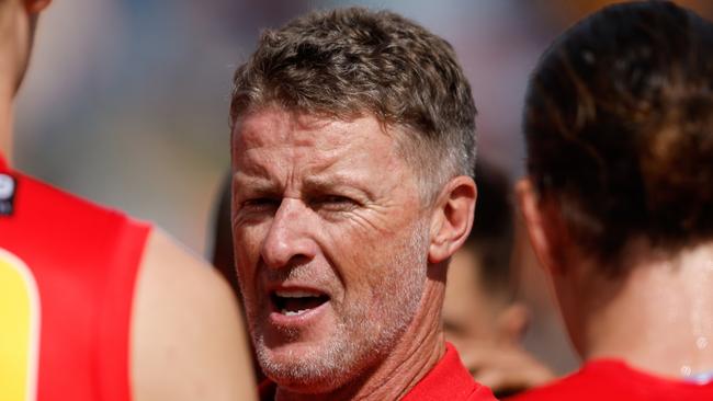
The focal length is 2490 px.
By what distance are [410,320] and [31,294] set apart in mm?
2335

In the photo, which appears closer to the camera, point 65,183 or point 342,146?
point 342,146

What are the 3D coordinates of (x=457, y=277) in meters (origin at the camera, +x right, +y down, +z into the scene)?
(0.37, 0.28, 9.02)

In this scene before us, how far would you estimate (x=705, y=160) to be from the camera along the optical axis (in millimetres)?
4066

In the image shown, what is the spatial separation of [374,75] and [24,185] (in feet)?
6.69

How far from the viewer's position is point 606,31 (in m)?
4.34

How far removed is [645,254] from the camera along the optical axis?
425 cm

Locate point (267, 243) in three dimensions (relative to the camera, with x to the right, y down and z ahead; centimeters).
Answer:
(-21, 10, 580)

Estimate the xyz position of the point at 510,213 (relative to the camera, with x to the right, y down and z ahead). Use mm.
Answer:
(590, 48, 9531)

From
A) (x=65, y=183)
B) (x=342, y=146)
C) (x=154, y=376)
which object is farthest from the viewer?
(x=65, y=183)

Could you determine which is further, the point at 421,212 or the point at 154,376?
the point at 421,212

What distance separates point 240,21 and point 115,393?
17.5m

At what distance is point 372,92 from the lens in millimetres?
5898

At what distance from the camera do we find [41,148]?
18531 mm

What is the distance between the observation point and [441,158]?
19.9 feet

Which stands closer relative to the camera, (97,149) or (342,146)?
(342,146)

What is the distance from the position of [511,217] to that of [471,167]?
3287 mm

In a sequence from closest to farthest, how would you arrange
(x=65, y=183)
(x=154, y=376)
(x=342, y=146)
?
(x=154, y=376) → (x=342, y=146) → (x=65, y=183)

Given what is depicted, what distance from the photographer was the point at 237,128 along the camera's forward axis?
622cm

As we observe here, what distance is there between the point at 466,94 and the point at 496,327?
3.07 meters

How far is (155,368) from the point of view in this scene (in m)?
3.76

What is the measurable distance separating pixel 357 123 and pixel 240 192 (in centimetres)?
38

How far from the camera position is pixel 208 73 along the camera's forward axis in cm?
2012
